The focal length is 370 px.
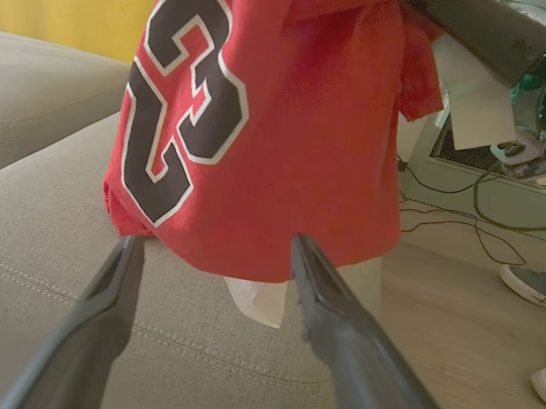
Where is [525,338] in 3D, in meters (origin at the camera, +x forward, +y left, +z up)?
(0.929, -0.585, -0.314)

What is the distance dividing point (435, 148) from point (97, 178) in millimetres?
1174

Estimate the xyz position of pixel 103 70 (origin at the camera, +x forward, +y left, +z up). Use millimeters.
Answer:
(895, 427, 340)

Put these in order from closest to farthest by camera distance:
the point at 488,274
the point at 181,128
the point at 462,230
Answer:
the point at 181,128 → the point at 488,274 → the point at 462,230

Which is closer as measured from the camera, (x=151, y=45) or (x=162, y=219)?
(x=151, y=45)

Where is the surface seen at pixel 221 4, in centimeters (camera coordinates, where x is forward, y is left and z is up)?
(13.9, 2.0, 7.5)

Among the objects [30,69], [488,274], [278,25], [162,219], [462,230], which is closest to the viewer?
[278,25]

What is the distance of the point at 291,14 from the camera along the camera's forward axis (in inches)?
5.26

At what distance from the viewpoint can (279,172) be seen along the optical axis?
0.17 meters

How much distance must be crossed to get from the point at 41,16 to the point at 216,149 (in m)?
1.31

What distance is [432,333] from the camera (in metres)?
0.88

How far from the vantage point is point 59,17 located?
1.07 m

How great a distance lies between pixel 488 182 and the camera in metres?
1.33

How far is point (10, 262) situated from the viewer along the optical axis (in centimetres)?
35.6

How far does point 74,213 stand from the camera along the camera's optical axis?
1.321 feet

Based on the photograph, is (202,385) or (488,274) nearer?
(202,385)

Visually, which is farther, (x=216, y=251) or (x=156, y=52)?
(x=216, y=251)

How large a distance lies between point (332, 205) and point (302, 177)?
2.2 cm

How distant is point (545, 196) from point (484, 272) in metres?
0.40

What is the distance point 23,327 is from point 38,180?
0.19m

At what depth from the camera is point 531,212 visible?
1333 mm

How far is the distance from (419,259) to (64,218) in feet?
3.20

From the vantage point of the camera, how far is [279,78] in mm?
148
